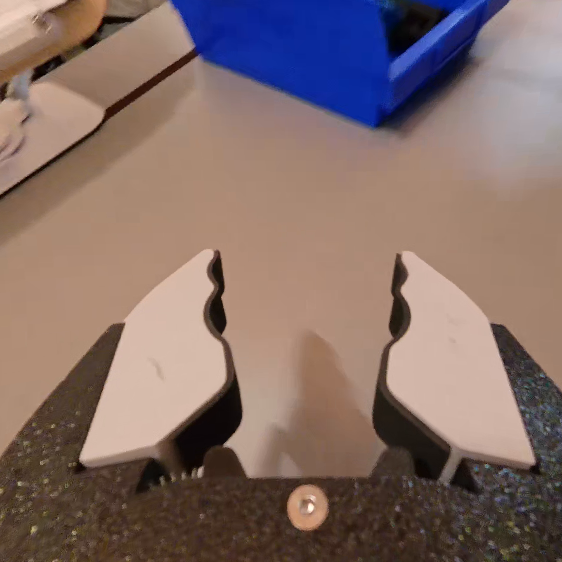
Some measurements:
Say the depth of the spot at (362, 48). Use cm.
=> Looks like 23.4 centimeters.
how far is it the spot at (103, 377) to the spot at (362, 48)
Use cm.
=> Roughly 26.6 centimeters.
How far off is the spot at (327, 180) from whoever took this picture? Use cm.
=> It's about 27.2 centimeters away.
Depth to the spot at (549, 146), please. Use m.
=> Approximately 0.241 meters.
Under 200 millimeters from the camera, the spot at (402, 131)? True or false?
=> false
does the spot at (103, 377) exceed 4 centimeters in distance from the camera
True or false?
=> true
